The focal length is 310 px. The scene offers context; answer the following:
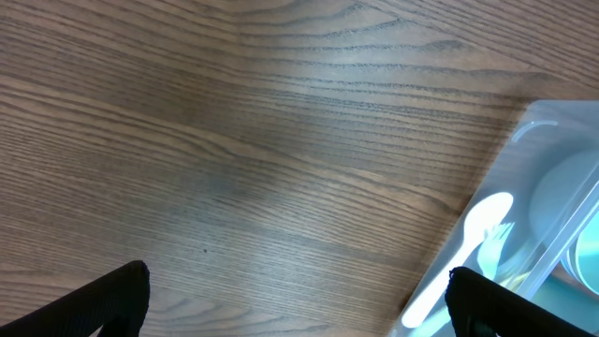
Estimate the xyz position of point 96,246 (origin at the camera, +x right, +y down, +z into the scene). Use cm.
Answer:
(-17.7, 6.7, 26.1)

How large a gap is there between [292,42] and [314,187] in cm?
11.6

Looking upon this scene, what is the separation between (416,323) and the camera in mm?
304

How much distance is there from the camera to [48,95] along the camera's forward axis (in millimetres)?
221

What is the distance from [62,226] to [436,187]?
0.32 m

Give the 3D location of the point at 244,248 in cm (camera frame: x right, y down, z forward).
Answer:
(-5.0, 7.1, 27.3)

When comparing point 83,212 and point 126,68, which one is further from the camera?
point 83,212

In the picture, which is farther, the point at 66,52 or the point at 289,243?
the point at 289,243

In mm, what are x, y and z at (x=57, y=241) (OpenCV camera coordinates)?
(-208, 61, 257)

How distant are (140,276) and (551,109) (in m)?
0.32

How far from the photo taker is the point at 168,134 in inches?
9.31

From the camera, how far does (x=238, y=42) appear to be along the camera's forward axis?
220 millimetres

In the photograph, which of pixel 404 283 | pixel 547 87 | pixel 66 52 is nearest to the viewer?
pixel 66 52

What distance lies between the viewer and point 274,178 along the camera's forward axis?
0.834 ft

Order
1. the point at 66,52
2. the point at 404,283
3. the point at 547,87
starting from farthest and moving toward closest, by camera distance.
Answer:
the point at 404,283
the point at 547,87
the point at 66,52

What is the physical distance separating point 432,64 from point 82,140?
278 millimetres

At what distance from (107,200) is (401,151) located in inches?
9.78

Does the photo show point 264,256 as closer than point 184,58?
No

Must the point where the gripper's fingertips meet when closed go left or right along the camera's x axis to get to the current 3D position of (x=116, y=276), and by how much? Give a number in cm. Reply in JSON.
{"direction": "left", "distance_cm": 4.8}

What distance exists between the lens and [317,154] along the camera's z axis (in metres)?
0.25

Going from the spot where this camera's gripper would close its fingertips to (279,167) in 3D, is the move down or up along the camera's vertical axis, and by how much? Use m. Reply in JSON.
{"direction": "up", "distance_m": 0.036}

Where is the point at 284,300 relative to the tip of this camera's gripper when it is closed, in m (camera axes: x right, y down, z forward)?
(-0.014, 0.094, 0.199)

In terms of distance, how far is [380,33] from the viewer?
0.23 m

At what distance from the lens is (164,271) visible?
0.27 meters

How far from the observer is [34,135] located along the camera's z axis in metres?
0.23

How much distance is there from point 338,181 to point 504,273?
0.20m

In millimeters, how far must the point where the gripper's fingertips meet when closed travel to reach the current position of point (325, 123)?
165
